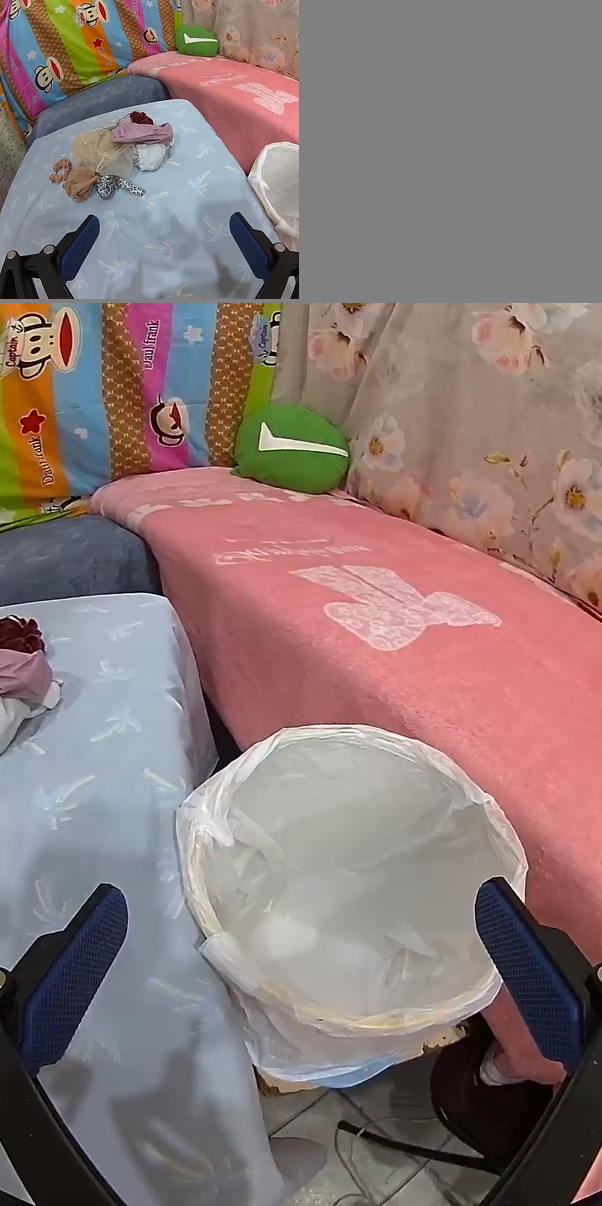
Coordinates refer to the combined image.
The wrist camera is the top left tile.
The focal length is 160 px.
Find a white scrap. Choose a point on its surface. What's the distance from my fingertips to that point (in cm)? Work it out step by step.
Where the fingertips would meet: at (164, 210), depth ≈ 13.1 cm
White scrap: at (151, 157), depth ≈ 29.9 cm
Forward = object depth − fingertip depth = 29.9 − 13.1 = 16.8 cm
Right of the fingertips ≈ -2.5 cm
Down from the fingertips ≈ -5.6 cm
Straight-line distance = √(forward² + right² + down²) = √(16.8² + (-2.5)² + (-5.6)²) = 17.9 cm
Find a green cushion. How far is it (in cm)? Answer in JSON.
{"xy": [196, 41], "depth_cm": 91.5}
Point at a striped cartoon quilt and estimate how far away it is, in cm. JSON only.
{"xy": [63, 51], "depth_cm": 58.8}
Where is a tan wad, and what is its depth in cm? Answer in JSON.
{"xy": [81, 185], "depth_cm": 26.9}
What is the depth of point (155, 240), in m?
0.22
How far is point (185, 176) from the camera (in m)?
0.30
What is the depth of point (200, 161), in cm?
32.4
